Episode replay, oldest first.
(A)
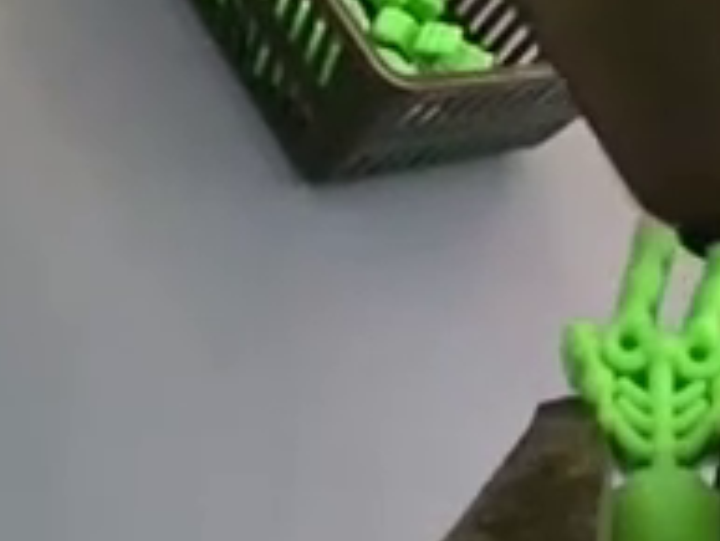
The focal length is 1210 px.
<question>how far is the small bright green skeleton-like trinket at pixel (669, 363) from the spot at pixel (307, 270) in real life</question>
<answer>186 millimetres</answer>
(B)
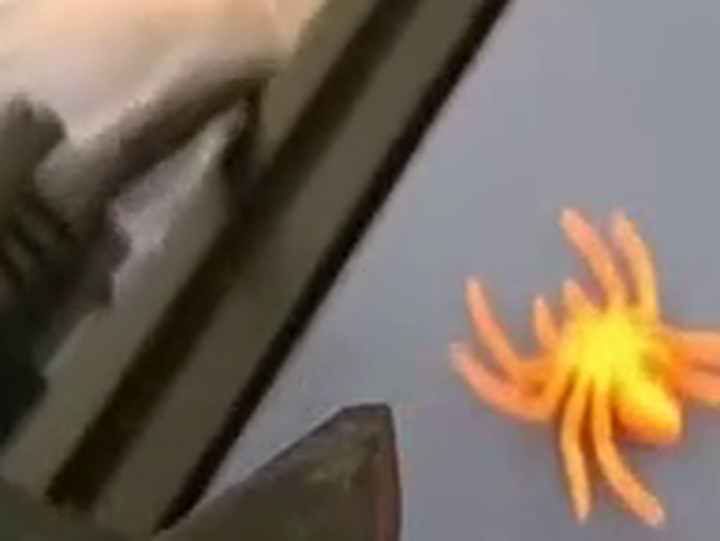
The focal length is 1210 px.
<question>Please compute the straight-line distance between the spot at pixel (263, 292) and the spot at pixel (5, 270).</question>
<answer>41 millimetres</answer>
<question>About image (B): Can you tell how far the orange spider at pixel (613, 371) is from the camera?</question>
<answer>133 millimetres</answer>
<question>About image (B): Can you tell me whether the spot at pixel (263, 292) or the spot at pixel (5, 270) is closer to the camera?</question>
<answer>the spot at pixel (5, 270)</answer>
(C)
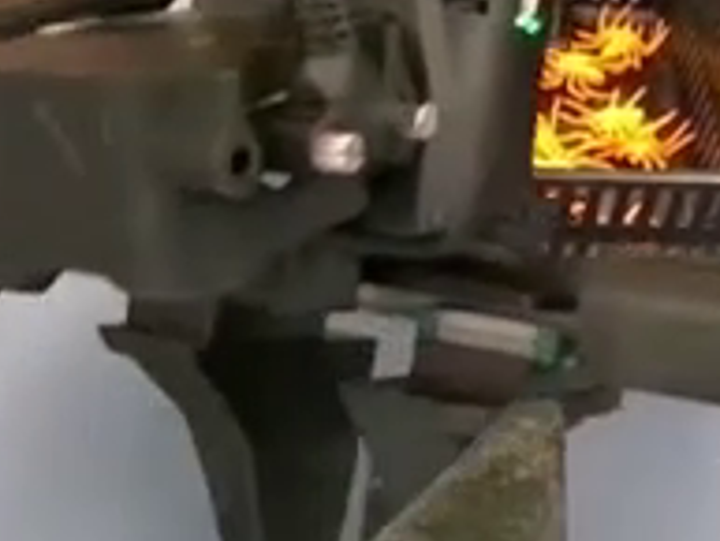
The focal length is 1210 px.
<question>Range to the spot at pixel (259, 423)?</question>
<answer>232 millimetres</answer>
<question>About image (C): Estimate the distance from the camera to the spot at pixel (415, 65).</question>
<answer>192 millimetres</answer>
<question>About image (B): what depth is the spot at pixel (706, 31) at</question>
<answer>159 millimetres</answer>
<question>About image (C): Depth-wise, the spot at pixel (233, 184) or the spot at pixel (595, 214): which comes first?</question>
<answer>the spot at pixel (233, 184)</answer>
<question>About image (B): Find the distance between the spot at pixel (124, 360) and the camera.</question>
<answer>140 millimetres</answer>
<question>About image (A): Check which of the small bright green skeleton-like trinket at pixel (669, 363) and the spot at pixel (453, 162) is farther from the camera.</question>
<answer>the spot at pixel (453, 162)</answer>
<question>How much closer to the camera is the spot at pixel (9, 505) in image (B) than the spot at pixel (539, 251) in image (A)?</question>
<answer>204 millimetres</answer>
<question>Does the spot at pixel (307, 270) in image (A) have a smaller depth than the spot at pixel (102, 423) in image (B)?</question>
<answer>no</answer>
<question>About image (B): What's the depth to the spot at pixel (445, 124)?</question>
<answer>156 millimetres</answer>
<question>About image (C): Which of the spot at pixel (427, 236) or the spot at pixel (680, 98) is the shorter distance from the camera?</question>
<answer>the spot at pixel (427, 236)</answer>
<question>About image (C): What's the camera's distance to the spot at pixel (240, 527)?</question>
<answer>237 millimetres</answer>
